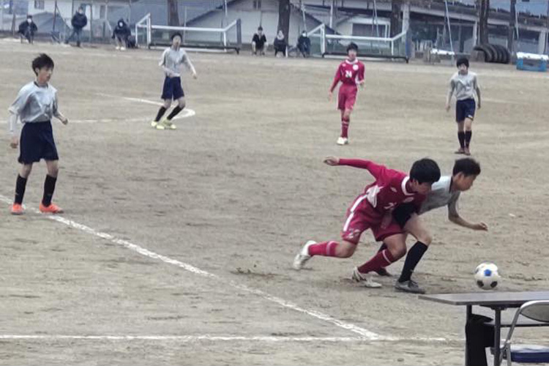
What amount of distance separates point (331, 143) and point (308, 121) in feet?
13.0

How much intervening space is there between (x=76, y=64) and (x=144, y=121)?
51.7ft

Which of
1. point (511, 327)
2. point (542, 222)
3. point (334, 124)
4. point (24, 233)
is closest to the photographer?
point (511, 327)

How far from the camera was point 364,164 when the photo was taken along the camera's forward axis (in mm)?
11273

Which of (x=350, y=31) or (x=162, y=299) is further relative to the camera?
(x=350, y=31)

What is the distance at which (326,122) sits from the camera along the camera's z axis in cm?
2844

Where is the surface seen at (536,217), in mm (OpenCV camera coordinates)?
(3224, 418, 16656)

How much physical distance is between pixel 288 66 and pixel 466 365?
39280 mm

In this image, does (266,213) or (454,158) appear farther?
(454,158)

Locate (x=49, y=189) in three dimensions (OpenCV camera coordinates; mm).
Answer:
(-2479, 77, 14930)

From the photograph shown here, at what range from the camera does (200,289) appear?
11.2 m

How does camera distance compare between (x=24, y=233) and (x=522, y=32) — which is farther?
(x=522, y=32)

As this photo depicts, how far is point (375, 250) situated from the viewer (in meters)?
14.0

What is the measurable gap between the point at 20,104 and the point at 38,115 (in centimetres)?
22

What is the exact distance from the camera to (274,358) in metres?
8.69

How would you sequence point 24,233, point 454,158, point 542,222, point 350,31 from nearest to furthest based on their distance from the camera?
point 24,233, point 542,222, point 454,158, point 350,31

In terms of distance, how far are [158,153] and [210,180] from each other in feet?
10.1

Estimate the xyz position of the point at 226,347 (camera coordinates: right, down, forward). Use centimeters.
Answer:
(-32, 109, 898)

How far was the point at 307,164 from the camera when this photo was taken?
68.3ft

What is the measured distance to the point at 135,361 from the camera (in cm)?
841

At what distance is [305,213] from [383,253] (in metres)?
4.39

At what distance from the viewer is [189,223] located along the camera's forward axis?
1498 cm

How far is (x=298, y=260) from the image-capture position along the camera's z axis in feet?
40.6
